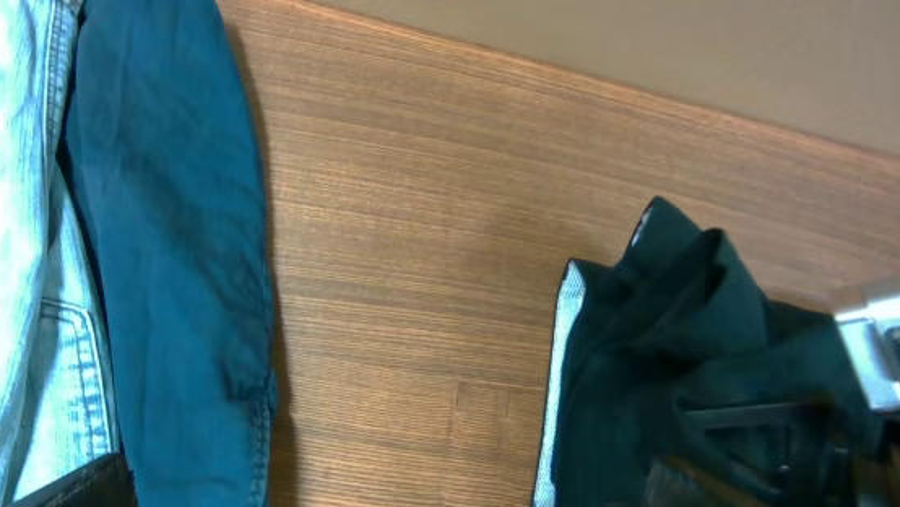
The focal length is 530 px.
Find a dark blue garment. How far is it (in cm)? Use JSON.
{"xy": [160, 140], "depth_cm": 33.1}
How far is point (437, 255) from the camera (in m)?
0.386
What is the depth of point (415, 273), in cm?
37.9
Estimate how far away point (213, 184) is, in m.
0.341
